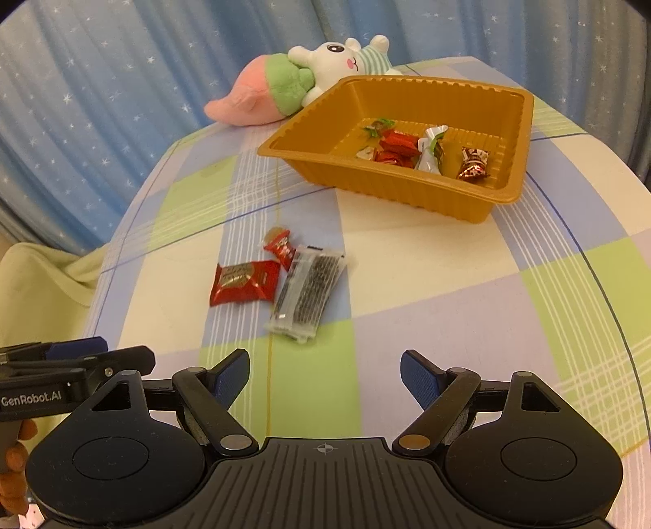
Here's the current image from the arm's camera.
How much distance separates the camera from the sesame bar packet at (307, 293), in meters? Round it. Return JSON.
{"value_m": 0.25}
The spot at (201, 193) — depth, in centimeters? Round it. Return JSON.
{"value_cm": 45}
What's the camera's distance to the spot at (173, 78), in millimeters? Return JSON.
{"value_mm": 582}
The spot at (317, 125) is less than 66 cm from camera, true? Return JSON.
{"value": true}
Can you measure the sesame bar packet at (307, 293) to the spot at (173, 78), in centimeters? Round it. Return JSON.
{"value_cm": 73}
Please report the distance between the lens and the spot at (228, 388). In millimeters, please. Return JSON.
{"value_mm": 105}
